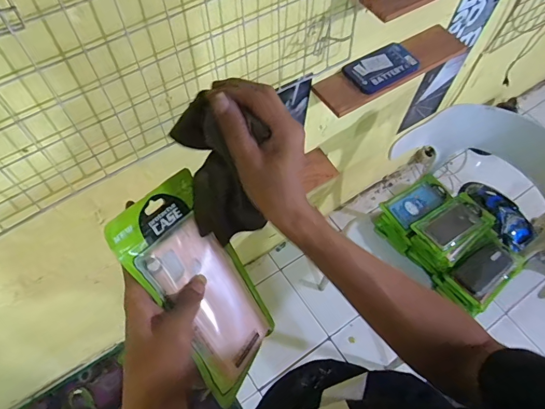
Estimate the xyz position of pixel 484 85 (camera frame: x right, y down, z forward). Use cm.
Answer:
(77.6, -43.4, 146.8)

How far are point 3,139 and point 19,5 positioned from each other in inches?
7.91

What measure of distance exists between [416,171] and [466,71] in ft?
1.669

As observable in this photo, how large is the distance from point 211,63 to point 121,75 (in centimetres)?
15.2

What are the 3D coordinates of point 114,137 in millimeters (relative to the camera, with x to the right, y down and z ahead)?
(-260, -110, 662)

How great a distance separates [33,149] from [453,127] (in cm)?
97.0

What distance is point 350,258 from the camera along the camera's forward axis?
36.4 cm

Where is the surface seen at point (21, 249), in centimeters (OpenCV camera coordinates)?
(-46.3, 8.3, 73.7)

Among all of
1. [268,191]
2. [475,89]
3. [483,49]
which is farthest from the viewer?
[475,89]

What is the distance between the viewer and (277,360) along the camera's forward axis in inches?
53.80

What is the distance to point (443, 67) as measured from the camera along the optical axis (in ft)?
4.216

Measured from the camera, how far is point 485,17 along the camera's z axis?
1.147m

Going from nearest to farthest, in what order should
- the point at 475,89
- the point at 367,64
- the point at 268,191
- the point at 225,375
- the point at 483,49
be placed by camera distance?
1. the point at 268,191
2. the point at 225,375
3. the point at 367,64
4. the point at 483,49
5. the point at 475,89

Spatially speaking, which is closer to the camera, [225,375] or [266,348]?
[225,375]

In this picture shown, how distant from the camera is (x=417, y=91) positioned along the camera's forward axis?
1300mm

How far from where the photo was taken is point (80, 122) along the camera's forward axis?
1.956ft

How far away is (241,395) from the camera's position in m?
1.302

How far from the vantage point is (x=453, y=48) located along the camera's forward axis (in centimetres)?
100.7

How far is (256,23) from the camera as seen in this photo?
65.5 centimetres

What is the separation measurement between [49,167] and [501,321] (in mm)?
1664

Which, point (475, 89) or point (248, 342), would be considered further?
point (475, 89)

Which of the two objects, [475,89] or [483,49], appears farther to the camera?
[475,89]

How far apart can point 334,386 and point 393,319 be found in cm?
16.3
